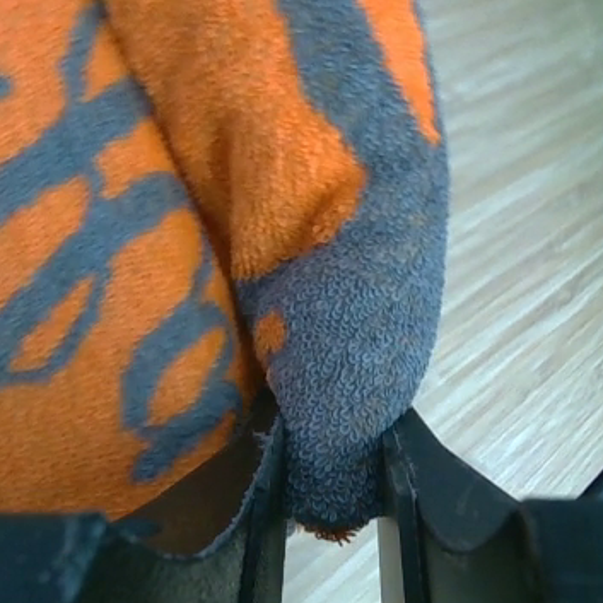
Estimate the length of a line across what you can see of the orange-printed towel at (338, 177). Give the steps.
True size ~ 5.1 cm
Endpoints: (211, 225), (443, 138)
Size in the image = sqrt((443 - 211)**2 + (225 - 138)**2) = 248 px
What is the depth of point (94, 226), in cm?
13.0
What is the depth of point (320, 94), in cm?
12.1
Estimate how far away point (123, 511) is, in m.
0.133
